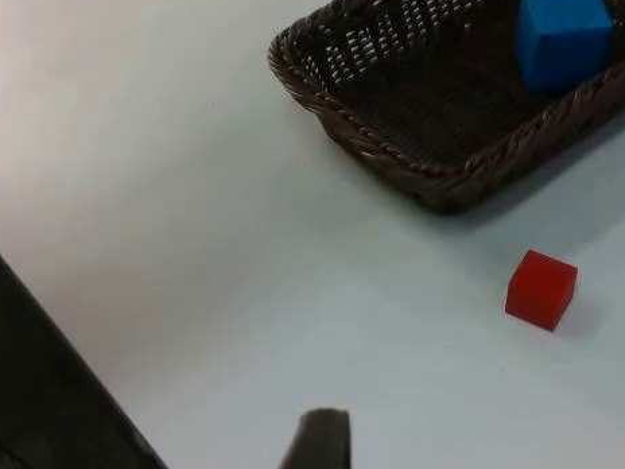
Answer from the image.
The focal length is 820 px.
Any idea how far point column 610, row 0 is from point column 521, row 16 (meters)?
Roughly 0.105 meters.
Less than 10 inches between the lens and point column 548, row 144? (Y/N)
N.
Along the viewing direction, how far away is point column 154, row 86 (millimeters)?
Roughly 654 millimeters.
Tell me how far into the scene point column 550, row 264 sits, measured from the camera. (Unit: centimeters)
Roughly 45.8 centimeters.
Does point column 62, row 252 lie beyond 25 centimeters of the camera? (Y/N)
Y.
